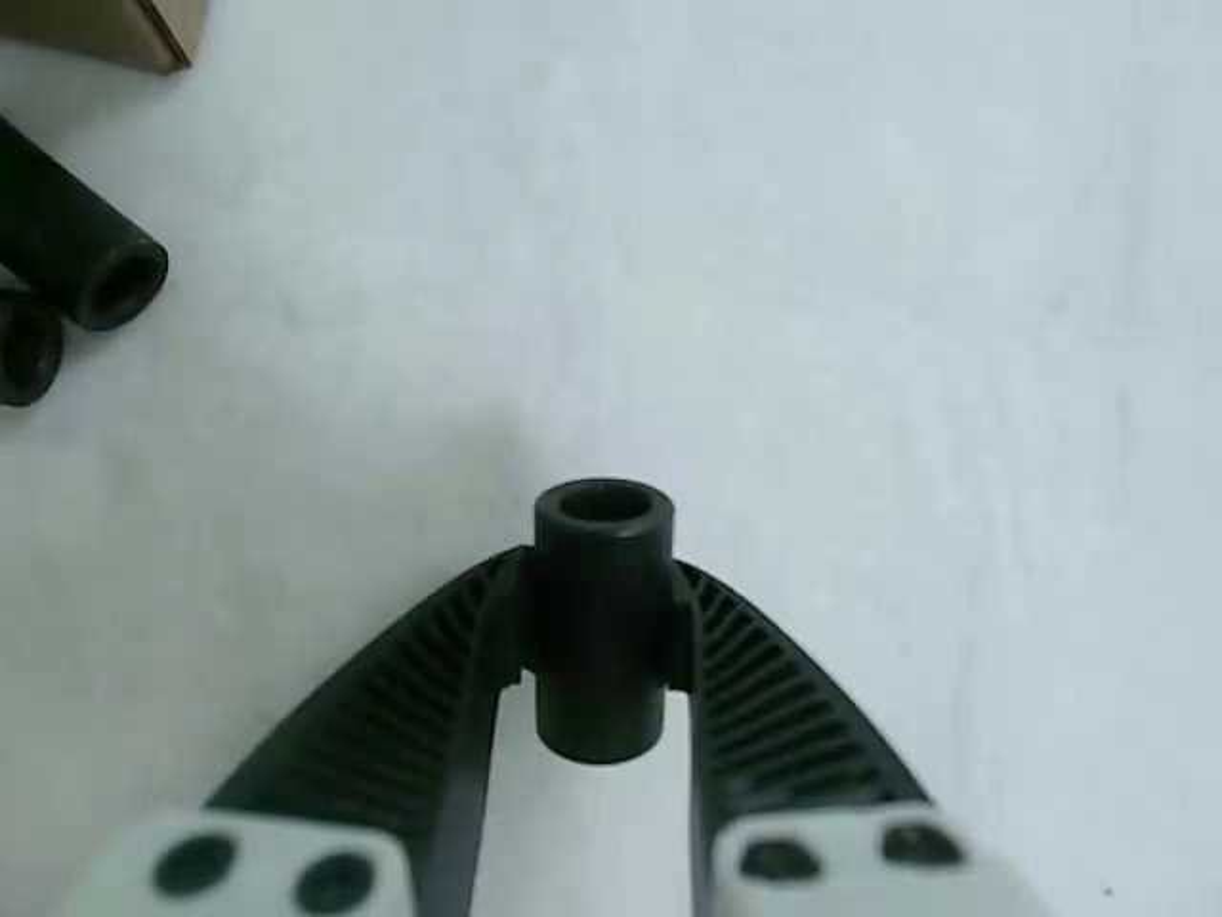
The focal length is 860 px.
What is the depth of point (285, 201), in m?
0.15
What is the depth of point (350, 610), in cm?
14.4
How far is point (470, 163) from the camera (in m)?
0.16
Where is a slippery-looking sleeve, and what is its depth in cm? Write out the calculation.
Location: (604, 533)
Edge pixels: (609, 480), (609, 763)
Size in pixels = 763 - 480 = 283 px
Physical size ~ 4.0 cm
Depth = focal length * physical size / size in pixels = 860 * 4.0 / 283 = 12.2 cm
